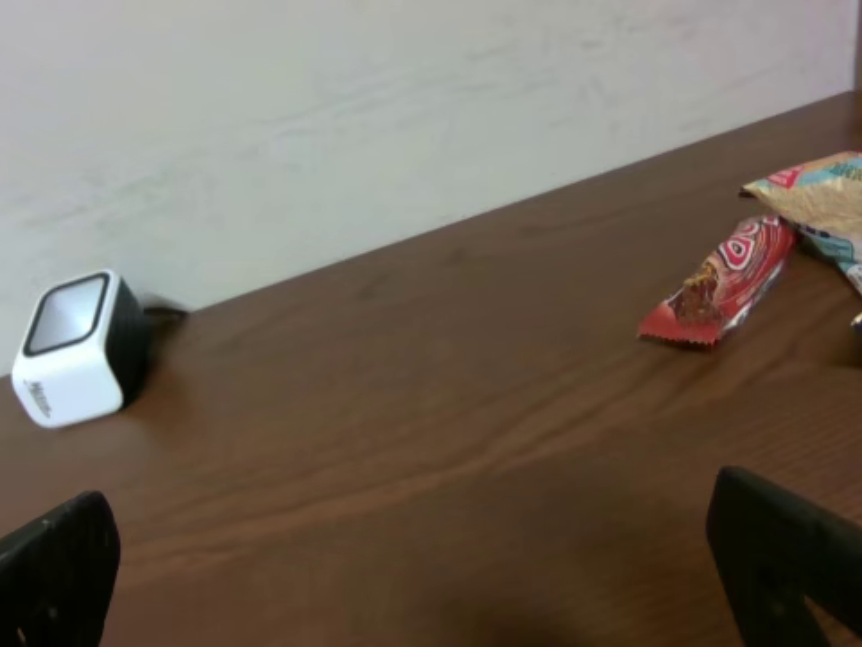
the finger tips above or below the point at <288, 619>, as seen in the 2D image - above
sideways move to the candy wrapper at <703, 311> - 18.1 centimetres right
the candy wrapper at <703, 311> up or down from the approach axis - down
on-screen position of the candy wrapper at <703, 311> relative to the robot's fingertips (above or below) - above
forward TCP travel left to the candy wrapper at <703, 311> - 24.8 centimetres
